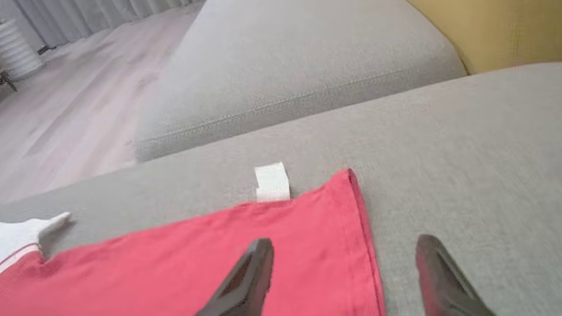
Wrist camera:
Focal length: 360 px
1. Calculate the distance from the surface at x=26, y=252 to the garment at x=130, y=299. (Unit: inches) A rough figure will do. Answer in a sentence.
A straight line from the surface at x=26, y=252 to the garment at x=130, y=299 would be 6 in long.
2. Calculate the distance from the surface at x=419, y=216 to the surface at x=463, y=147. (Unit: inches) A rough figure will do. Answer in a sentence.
A straight line from the surface at x=419, y=216 to the surface at x=463, y=147 would be 3 in long.
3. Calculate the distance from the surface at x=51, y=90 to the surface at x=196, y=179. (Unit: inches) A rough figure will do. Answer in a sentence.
A straight line from the surface at x=51, y=90 to the surface at x=196, y=179 would be 101 in long.
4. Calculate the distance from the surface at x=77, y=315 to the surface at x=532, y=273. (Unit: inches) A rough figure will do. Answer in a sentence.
A straight line from the surface at x=77, y=315 to the surface at x=532, y=273 would be 12 in long.
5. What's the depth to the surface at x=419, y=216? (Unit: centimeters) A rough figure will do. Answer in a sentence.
Along the camera's viewing axis, the surface at x=419, y=216 is 23 cm out.
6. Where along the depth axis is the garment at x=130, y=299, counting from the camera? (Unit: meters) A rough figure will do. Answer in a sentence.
Measured from the camera, the garment at x=130, y=299 is 0.25 m away.
